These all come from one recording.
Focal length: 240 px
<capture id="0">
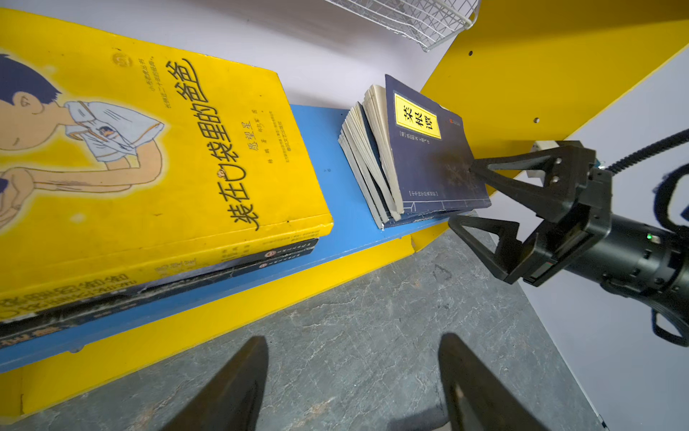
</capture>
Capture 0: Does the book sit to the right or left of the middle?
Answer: left
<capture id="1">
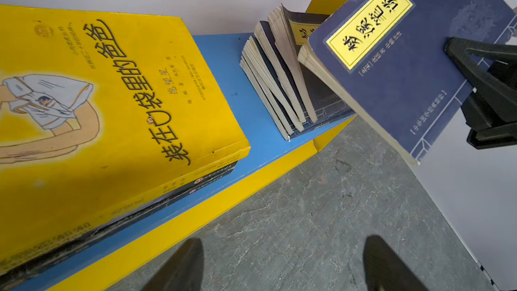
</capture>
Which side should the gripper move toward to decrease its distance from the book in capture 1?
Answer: right
